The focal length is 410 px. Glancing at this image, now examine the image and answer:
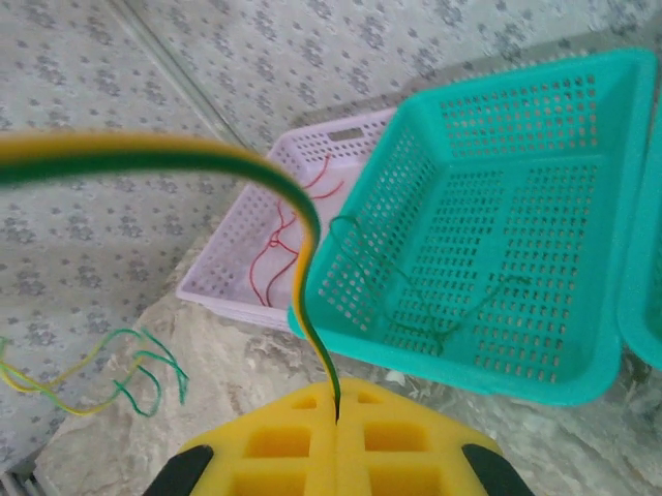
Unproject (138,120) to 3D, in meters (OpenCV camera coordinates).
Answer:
(-0.369, -0.244, 0.761)

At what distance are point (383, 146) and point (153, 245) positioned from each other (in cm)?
53.9

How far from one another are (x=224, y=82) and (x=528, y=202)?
0.617 m

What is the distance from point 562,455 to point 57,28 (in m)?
0.880

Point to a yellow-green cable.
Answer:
[311,240]

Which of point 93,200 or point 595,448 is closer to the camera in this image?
point 595,448

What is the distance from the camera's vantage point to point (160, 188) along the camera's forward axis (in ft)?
2.643

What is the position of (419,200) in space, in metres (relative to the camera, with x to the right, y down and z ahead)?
(0.111, -0.061, 0.516)

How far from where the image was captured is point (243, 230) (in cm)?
63.6

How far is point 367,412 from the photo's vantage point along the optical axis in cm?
7.4

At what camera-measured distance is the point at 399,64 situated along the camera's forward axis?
1.933 ft

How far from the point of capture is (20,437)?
0.652 m

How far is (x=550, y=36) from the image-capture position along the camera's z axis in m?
0.470

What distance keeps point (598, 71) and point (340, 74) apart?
0.376 meters

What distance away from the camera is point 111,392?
2.062 feet

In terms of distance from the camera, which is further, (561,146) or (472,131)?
(472,131)

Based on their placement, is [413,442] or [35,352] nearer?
[413,442]

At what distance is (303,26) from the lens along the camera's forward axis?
61.0cm
